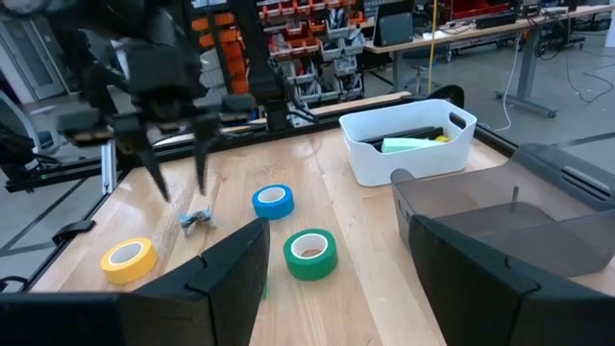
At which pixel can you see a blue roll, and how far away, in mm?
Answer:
(x=272, y=200), 473 mm
